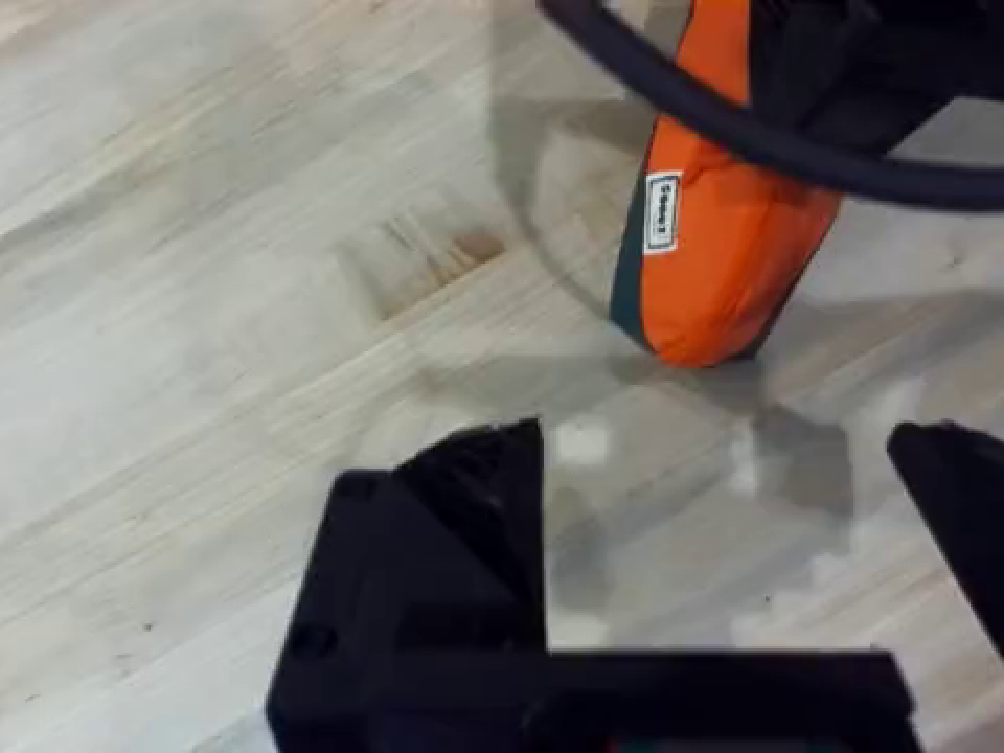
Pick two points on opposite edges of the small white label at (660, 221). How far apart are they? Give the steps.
Actual span ≈ 3.6 cm
Endpoints: (659, 252), (664, 173)
Span in pixels = √((664 - 659)² + (252 - 173)²) = 79 px
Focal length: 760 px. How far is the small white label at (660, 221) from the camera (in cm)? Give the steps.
Distance = focal length · actual span / span in pixels = 760 · 3.6 / 79 = 34.6 cm
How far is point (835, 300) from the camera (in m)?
0.387
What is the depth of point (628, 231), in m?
0.374
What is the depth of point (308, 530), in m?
0.382
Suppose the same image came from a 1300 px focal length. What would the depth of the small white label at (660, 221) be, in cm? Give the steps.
Distance = focal length · actual span / span in pixels = 1300 · 3.6 / 79 = 59.2 cm
